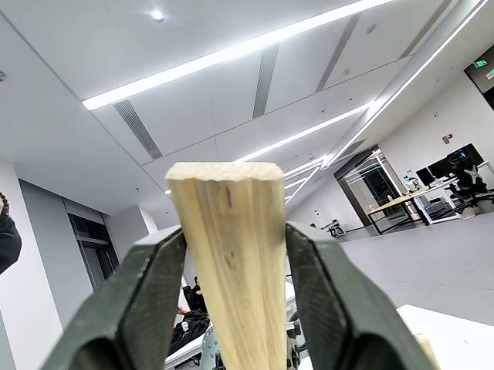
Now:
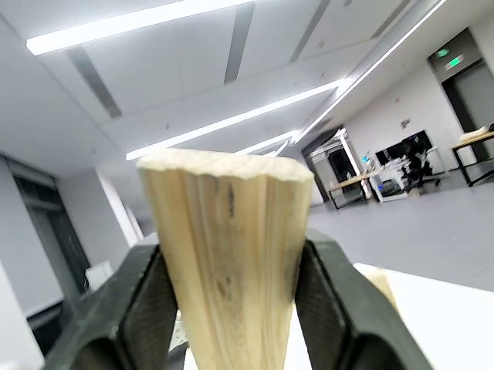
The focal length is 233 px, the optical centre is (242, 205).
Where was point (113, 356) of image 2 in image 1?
on the gripper
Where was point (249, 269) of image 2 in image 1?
moved
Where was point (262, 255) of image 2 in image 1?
moved
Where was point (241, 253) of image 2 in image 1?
moved
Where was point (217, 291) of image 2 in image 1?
moved
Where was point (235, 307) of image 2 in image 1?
moved
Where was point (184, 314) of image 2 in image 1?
on the gripper
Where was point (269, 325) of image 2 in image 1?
on the gripper
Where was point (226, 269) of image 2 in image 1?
moved
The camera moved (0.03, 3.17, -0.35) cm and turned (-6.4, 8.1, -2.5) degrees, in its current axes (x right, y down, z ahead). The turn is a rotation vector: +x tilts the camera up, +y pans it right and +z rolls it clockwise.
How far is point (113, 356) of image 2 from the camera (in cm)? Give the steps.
In image 1: it moves with the camera, so can't triangulate
Estimated depth ~ 5.5 cm
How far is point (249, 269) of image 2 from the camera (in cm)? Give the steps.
In image 1: it moved, so can't triangulate
Estimated depth ~ 7.0 cm
